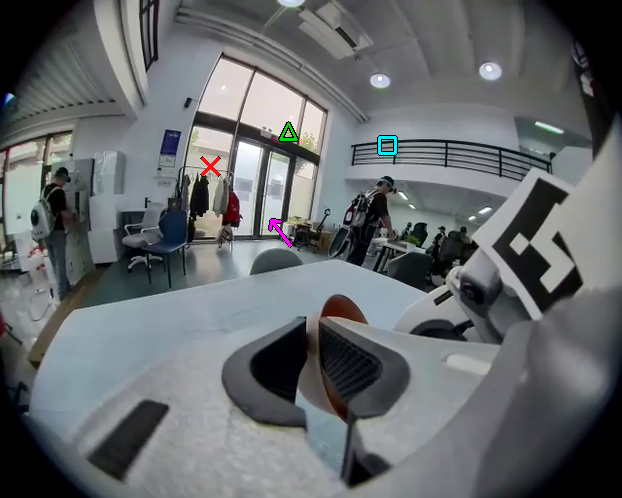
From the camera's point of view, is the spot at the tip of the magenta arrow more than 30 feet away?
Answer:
No
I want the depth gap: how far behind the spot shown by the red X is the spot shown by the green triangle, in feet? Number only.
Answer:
3.0
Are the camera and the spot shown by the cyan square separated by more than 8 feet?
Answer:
Yes
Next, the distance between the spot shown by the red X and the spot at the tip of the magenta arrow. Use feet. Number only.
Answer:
6.5
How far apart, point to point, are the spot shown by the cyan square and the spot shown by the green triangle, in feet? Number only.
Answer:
10.1
